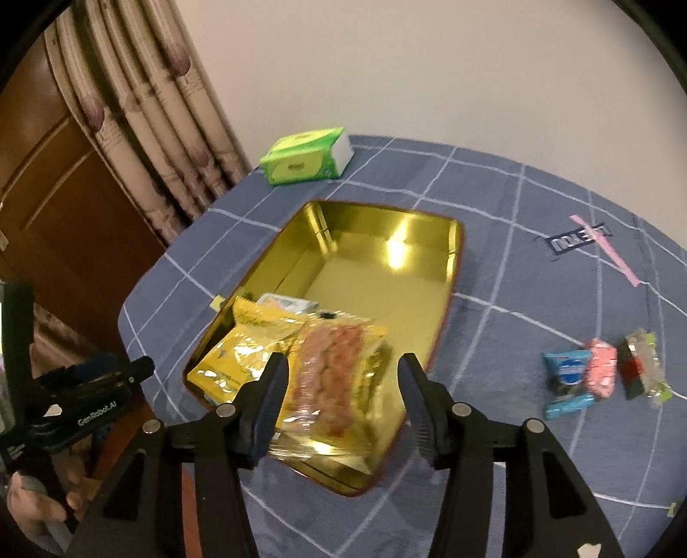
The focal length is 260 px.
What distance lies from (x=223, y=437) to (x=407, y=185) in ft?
1.207

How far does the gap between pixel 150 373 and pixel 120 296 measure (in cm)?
90.9

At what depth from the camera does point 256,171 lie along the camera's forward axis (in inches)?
19.98

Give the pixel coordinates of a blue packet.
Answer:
(567,382)

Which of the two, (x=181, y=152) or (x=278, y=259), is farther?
(x=181, y=152)

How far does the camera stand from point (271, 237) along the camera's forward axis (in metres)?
0.346

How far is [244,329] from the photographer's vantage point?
19.9 cm

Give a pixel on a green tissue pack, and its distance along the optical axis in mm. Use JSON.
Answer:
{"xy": [305, 157], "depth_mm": 375}

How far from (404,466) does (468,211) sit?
0.285 meters

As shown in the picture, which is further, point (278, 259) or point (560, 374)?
point (278, 259)

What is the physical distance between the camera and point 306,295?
271mm

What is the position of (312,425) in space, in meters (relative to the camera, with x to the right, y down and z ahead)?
(-0.017, 0.077, 0.138)

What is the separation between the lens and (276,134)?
25.50 inches

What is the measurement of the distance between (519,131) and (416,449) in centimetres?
45.7

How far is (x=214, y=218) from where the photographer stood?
1.424 feet

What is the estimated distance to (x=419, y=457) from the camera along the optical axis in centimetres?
15.9

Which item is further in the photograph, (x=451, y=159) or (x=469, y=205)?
(x=451, y=159)

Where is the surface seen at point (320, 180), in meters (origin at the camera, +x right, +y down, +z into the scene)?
(-0.037, -0.185, 0.408)

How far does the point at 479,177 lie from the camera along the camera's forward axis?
32.8 centimetres

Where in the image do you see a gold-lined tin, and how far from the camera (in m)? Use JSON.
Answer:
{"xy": [455, 258], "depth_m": 0.197}
